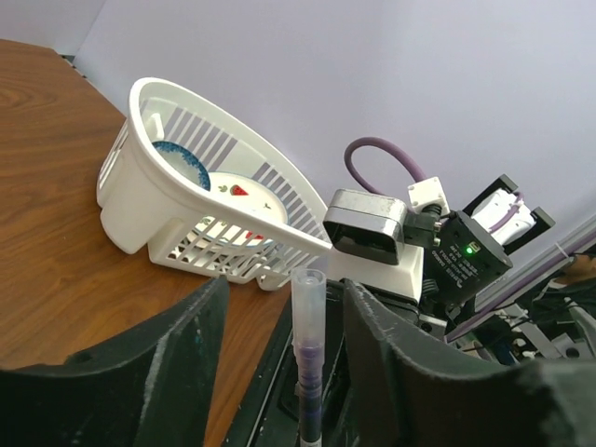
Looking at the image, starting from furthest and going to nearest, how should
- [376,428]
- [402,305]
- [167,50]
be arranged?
[167,50] → [402,305] → [376,428]

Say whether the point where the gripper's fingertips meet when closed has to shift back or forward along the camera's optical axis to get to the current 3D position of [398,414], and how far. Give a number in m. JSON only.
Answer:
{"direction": "back", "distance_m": 0.088}

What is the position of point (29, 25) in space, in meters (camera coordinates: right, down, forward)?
(-0.516, -0.378, 0.677)

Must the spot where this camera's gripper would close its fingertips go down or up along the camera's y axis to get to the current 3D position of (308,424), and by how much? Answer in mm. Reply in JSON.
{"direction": "down", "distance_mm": 60}

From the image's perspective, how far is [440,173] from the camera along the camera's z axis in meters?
0.73

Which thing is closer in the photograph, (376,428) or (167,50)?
(376,428)

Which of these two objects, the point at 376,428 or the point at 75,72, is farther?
the point at 75,72

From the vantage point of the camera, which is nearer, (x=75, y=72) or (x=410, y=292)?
(x=410, y=292)

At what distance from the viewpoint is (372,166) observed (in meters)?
0.75

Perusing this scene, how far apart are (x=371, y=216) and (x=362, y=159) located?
0.58 metres

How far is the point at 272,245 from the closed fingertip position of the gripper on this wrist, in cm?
42.6

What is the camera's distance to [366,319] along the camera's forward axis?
0.317 ft

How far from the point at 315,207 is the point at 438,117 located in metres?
0.29

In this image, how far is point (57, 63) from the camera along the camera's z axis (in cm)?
71.6

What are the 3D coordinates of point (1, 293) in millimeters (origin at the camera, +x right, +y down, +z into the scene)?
(-293, 65, 348)

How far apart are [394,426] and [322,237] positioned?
2.083 ft

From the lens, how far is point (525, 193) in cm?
70.6

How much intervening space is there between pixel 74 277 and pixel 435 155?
0.64 m

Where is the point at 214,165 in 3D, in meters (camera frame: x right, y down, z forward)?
(-0.186, -0.128, 0.757)

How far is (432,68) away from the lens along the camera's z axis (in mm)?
673

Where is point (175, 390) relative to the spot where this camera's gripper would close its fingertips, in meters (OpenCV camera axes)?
(-0.020, 0.012, -0.068)

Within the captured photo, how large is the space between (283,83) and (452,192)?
1.343ft

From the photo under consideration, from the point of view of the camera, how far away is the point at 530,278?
0.72 metres

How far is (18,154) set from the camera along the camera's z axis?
483mm

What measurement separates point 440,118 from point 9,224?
2.276 feet

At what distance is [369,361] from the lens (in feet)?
0.28

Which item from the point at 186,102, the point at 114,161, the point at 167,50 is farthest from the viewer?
the point at 167,50
